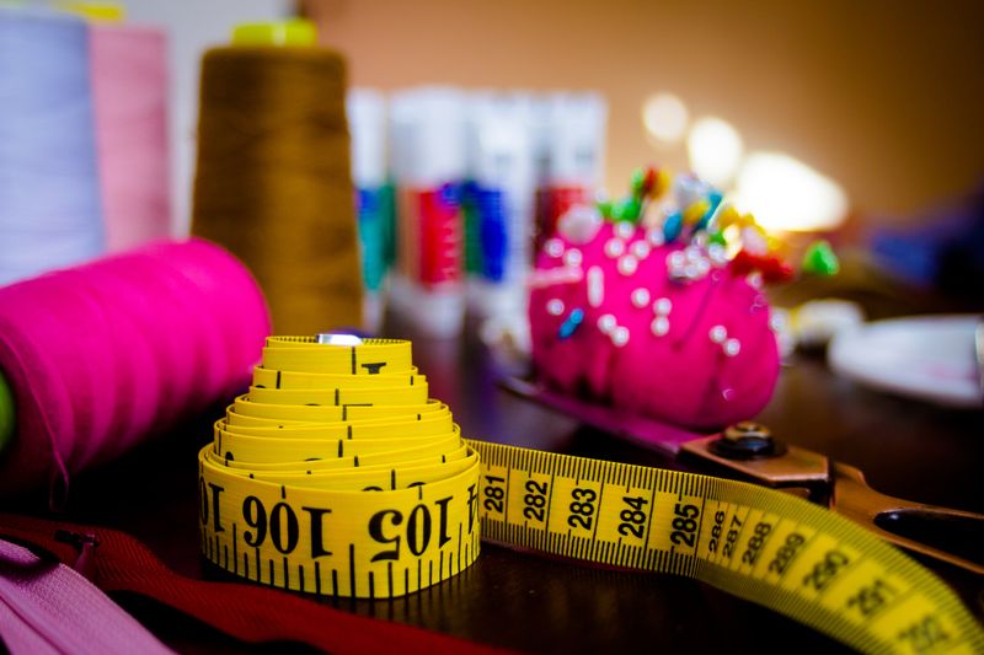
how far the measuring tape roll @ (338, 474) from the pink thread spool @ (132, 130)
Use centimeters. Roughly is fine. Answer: Approx. 27 centimeters
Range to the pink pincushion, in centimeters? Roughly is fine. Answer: Approx. 34 centimeters
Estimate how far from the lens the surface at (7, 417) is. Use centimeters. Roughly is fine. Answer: Approx. 30 centimeters
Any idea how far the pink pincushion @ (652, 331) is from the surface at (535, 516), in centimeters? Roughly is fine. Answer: Approx. 7 centimeters
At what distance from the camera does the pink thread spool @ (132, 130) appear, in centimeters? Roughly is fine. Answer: Approx. 51 centimeters
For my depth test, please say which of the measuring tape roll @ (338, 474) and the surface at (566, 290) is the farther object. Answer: The surface at (566, 290)
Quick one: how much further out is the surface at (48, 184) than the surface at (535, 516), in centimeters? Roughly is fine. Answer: Approx. 12 centimeters
